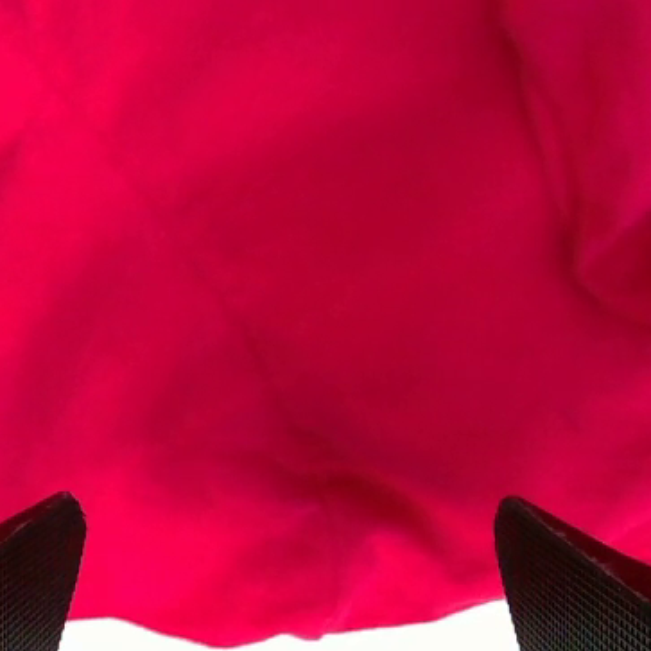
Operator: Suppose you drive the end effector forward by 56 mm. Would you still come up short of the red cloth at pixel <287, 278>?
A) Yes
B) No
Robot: B)
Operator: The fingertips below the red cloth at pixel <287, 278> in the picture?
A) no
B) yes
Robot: B)
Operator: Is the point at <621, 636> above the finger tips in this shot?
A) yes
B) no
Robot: B)
